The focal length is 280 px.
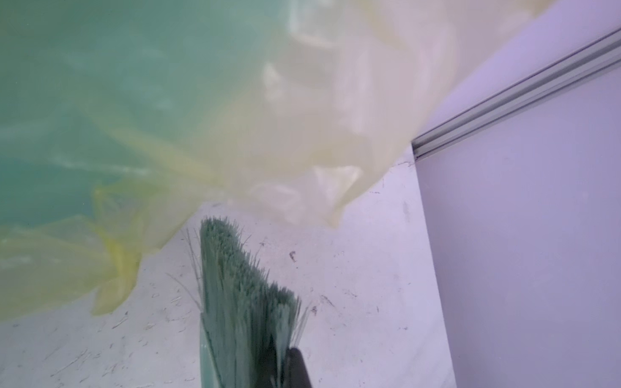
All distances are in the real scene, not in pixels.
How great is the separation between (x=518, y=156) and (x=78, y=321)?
1.918ft

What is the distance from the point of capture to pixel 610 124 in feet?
1.358

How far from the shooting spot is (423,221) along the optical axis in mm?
491

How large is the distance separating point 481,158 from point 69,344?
591mm

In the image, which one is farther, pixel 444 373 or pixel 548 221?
pixel 548 221

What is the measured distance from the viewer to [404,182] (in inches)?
19.23

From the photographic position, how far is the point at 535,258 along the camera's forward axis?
441mm

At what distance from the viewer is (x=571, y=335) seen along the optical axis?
39.7 cm

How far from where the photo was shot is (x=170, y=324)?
0.652 ft

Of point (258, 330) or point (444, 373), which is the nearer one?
point (258, 330)

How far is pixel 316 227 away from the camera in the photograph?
328 millimetres

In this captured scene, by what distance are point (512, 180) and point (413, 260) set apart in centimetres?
20.4

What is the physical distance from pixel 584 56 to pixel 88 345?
0.625 meters

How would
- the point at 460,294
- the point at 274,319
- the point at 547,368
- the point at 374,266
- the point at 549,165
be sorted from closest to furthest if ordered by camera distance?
the point at 274,319 → the point at 374,266 → the point at 547,368 → the point at 549,165 → the point at 460,294

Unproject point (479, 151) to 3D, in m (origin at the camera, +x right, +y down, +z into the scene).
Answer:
(0.290, -0.068, 0.531)

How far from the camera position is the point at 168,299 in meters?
0.203

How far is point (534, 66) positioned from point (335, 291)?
42.4 cm

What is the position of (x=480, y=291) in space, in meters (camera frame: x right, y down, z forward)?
(0.271, 0.148, 0.484)

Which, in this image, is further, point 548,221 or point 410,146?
point 410,146

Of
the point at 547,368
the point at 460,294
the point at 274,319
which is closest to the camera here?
the point at 274,319

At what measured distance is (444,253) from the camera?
539mm

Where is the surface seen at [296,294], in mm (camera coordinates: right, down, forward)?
(-15, 94, 280)

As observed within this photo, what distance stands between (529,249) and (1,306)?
22.90 inches
